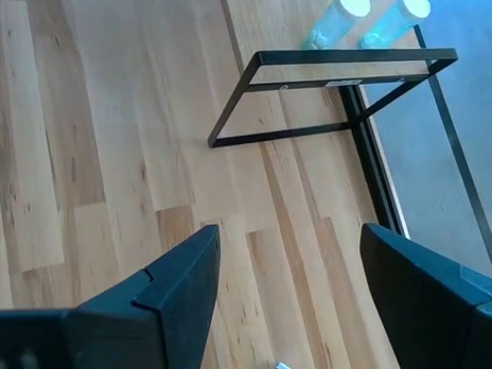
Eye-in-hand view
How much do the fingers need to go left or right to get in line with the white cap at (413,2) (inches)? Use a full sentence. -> The lateral shift required before the jaws line up with the white cap at (413,2) is 4.0 inches right.
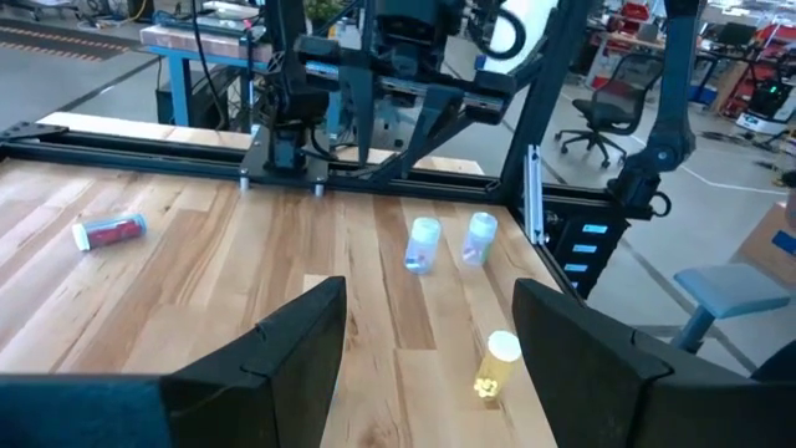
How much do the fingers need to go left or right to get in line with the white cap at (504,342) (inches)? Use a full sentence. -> The lateral shift required before the jaws line up with the white cap at (504,342) is 2.9 inches right.
